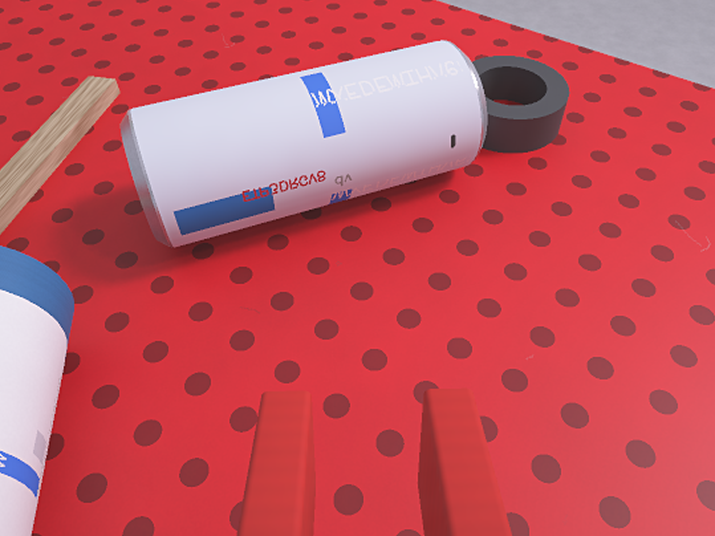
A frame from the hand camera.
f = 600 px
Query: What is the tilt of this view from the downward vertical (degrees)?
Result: ~40 degrees
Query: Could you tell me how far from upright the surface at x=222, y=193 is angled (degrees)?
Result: ~16 degrees
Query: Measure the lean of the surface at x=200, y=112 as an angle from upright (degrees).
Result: ~84 degrees
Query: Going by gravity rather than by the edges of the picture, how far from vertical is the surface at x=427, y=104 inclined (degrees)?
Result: ~44 degrees
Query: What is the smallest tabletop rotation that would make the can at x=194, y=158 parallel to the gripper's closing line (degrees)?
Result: ~20 degrees
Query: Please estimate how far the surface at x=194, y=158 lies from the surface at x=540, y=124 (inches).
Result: ~5.9 inches
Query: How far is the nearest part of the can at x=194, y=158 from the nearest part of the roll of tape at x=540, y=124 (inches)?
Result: ~0.3 inches
